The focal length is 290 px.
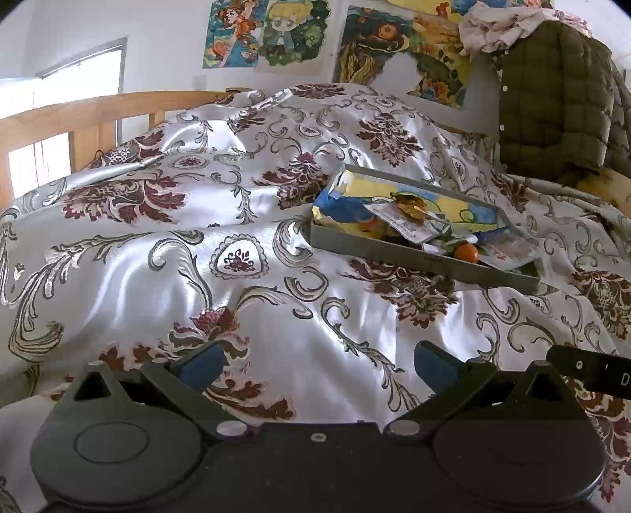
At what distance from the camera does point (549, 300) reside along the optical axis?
1.068 ft

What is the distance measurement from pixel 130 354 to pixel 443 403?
0.21 m

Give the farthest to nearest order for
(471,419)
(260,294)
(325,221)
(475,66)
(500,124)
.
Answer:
1. (475,66)
2. (500,124)
3. (325,221)
4. (260,294)
5. (471,419)

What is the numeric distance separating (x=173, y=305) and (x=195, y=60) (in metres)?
1.26

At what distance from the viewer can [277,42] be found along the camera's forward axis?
0.90 meters

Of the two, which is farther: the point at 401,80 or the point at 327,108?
the point at 401,80

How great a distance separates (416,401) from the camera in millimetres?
213

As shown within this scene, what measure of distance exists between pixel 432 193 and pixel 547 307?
33.7 centimetres

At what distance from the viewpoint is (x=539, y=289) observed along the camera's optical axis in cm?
36.6

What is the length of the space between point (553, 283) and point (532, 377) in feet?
1.44

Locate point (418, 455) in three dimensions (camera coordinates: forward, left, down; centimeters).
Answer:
(4.9, -2.0, 3.7)

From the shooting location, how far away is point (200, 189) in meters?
0.37

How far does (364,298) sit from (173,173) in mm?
338

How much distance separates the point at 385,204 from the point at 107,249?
1.206 feet

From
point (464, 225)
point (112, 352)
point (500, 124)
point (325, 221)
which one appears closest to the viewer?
point (112, 352)

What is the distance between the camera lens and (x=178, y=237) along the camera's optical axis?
0.25 meters

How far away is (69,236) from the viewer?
18.9 centimetres

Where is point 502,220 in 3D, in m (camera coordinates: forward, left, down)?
(0.514, -0.377, -0.106)

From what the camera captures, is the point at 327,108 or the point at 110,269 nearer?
the point at 110,269

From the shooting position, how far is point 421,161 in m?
0.62

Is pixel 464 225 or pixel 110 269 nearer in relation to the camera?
pixel 110 269

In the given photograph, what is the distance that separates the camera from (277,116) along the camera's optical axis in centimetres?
66.0

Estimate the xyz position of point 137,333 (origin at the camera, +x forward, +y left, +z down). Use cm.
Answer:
(20.1, 14.5, 4.9)
